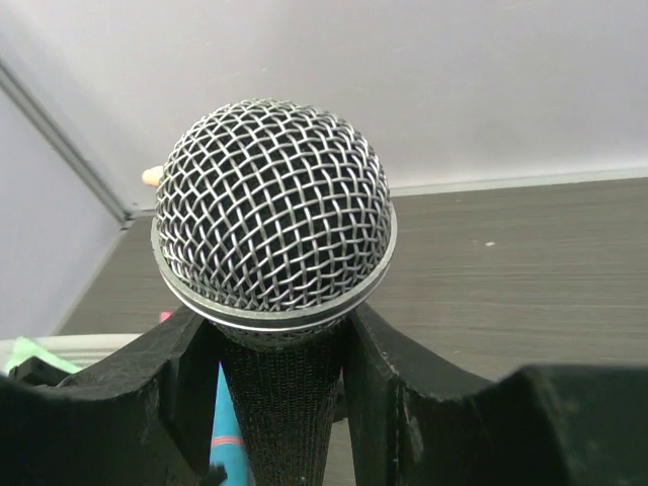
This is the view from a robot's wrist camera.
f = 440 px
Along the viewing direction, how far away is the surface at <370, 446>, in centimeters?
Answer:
roughly 9.8 cm
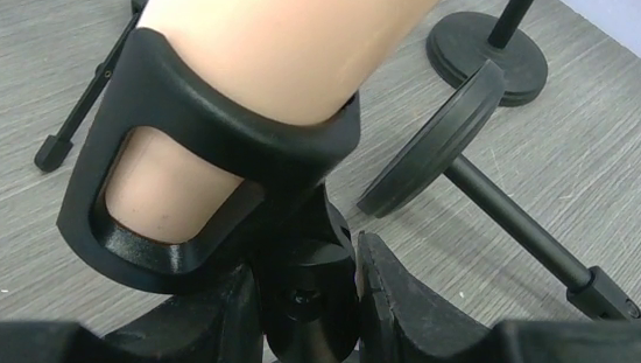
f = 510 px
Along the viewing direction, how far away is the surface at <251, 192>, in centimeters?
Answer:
roughly 8.4 cm
